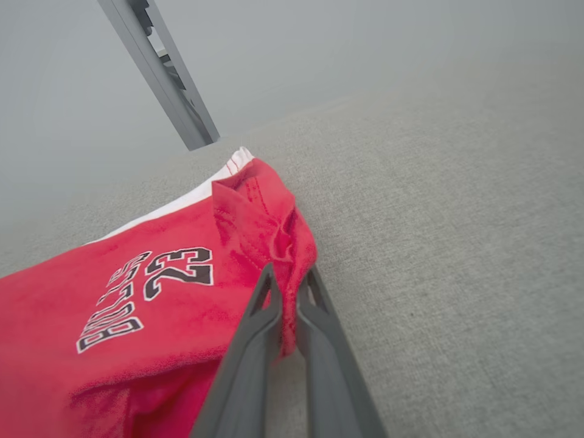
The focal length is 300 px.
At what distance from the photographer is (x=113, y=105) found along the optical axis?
20.92 inches

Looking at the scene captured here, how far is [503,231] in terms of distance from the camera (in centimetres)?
13.5

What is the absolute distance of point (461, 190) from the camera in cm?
15.9

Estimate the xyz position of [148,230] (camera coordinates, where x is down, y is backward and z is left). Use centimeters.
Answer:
(0.7, -18.2, 8.8)

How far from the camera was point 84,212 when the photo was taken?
27.2cm

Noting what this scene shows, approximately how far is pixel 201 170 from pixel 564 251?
0.24 metres

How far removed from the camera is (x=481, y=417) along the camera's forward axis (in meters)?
0.09

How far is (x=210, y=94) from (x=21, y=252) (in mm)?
402

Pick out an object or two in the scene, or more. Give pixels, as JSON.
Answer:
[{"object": "red cloth", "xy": [163, 286]}]

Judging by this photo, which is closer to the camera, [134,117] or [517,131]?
[517,131]

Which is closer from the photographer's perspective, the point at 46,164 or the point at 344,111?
the point at 344,111

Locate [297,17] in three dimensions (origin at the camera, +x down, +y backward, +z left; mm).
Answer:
(-316, -493, -9)

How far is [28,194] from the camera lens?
60.7 centimetres

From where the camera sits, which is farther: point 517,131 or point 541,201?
point 517,131

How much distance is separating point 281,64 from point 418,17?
234 millimetres

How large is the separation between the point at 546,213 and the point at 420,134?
0.308 ft

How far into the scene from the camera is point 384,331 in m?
0.12

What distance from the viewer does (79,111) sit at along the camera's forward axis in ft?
1.73
